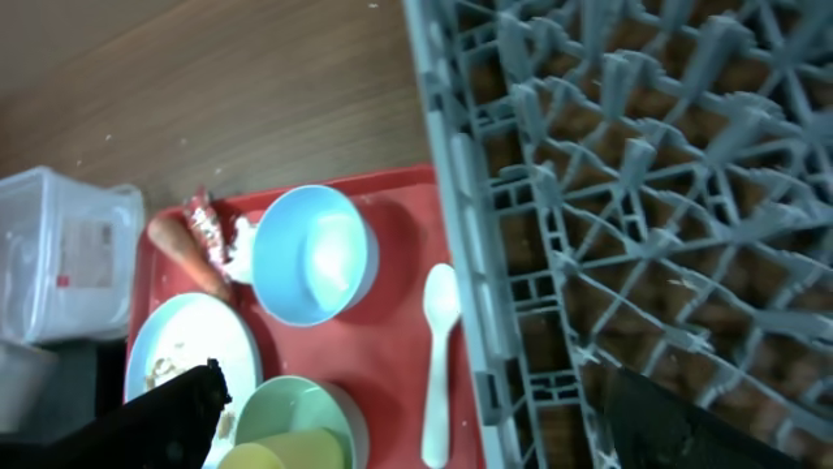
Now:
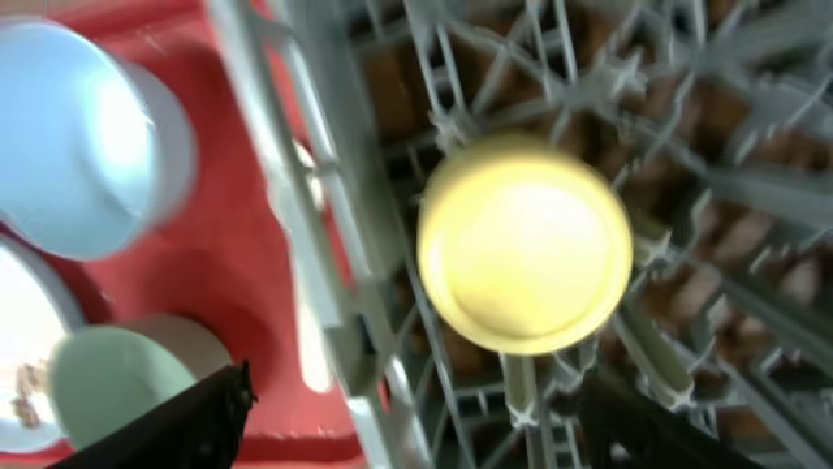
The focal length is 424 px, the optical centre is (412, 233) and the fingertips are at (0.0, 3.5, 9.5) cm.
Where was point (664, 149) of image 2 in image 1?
[716, 290]
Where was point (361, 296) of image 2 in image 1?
[494, 363]
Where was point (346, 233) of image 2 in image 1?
[487, 322]
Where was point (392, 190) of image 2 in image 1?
[514, 306]
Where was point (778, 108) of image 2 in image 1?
[799, 271]
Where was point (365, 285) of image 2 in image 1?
[495, 359]
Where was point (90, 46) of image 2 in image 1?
[343, 197]
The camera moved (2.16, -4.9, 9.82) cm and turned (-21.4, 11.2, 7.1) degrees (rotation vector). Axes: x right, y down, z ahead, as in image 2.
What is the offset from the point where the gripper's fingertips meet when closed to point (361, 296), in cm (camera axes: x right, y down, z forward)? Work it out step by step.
Same point in image 1: (494, 363)
Lens distortion: small
Corrected for the turn = (494, 363) rotated by (21.4, -11.2, -7.1) degrees = (413, 194)
Parallax in y = 194 - 296 = -102 px
Pixels from centre = 194 - 233 = -39 px
Depth = (focal length · move down - pixels from centre · move ahead) / parallax = (424 · (-4.9) - (-39) · 9.82) / (-102) = (-2077.6 - (-382.98)) / (-102) = -1694.62 / (-102) = 16.6 cm
Right of the camera = (x - centre x) · depth / focal length = (361 - 412) · 16.6 / 424 = -2.0 cm
Down from the camera = (y - centre y) · depth / focal length = (296 - 233) · 16.6 / 424 = 2.5 cm
Offset = (right, down, depth) - fingertips = (-2.0, 2.5, 16.6) - (0.0, 3.5, 9.5) = (-2.0, -1.0, 7.1) cm
If I closed now, would that point be between the fingertips? no
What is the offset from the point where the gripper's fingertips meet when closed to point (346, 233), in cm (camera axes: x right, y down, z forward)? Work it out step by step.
Same point in image 1: (487, 322)
Lens distortion: small
Corrected for the turn = (487, 322) rotated by (21.4, -11.2, -7.1) degrees = (403, 157)
Parallax in y = 157 - 233 = -76 px
Pixels from centre = 157 - 233 = -76 px
Depth = (focal length · move down - pixels from centre · move ahead) / parallax = (424 · (-4.9) - (-76) · 9.82) / (-76) = (-2077.6 - (-746.32)) / (-76) = -1331.28 / (-76) = 17.5 cm
Right of the camera = (x - centre x) · depth / focal length = (346 - 412) · 17.5 / 424 = -2.7 cm
Down from the camera = (y - centre y) · depth / focal length = (233 - 233) · 17.5 / 424 = 0.0 cm
Offset = (right, down, depth) - fingertips = (-2.7, 0.0, 17.5) - (0.0, 3.5, 9.5) = (-2.7, -3.5, 8.0) cm
If I closed now, would that point be between the fingertips? no
